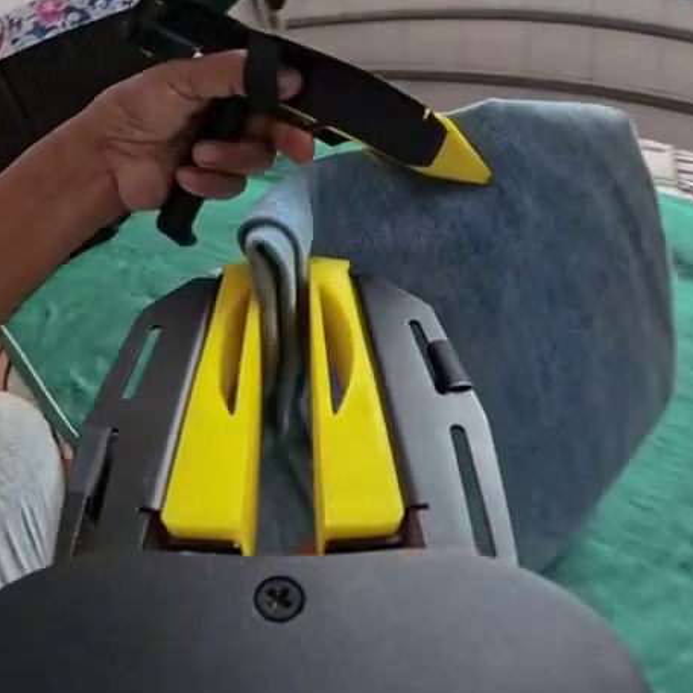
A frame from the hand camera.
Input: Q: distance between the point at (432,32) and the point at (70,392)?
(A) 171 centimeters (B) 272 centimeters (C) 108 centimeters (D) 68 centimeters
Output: (A) 171 centimeters
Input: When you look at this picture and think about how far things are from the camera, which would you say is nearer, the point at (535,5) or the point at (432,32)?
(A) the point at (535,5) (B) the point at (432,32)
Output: (A) the point at (535,5)
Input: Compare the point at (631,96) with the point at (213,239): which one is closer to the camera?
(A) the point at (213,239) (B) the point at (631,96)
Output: (A) the point at (213,239)
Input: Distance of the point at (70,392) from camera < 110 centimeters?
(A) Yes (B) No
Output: (A) Yes
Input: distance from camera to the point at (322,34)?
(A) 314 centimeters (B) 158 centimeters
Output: (B) 158 centimeters
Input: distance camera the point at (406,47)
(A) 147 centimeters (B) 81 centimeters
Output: (A) 147 centimeters
